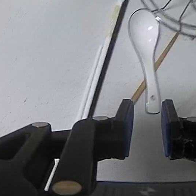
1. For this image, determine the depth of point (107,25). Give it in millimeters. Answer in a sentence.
Point (107,25) appears at a camera distance of 366 millimeters.
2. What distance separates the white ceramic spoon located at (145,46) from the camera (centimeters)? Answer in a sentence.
The white ceramic spoon located at (145,46) appears at a camera distance of 36.8 centimeters.
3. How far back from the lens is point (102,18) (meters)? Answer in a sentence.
Along the camera's viewing axis, point (102,18) is 0.370 meters out.
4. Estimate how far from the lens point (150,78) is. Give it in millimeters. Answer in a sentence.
The distance between the lens and point (150,78) is 348 millimeters.
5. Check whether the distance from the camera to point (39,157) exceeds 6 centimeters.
Yes.
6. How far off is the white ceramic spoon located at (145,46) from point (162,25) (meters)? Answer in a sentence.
The estimated distance from the white ceramic spoon located at (145,46) to point (162,25) is 0.051 meters.
